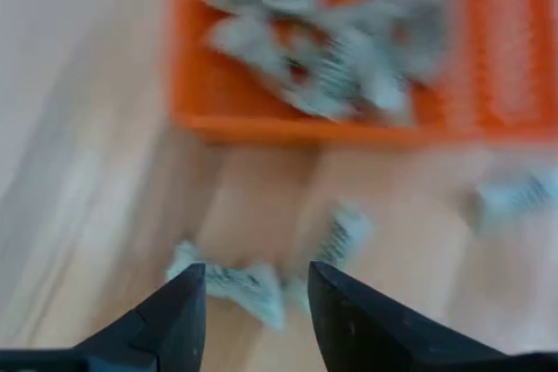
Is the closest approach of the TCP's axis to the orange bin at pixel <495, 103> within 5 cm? No.
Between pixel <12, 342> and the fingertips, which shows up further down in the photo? Pixel <12, 342>.
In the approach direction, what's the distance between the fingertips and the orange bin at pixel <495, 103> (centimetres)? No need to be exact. 8 cm.
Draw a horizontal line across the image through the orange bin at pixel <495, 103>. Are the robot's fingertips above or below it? Below.
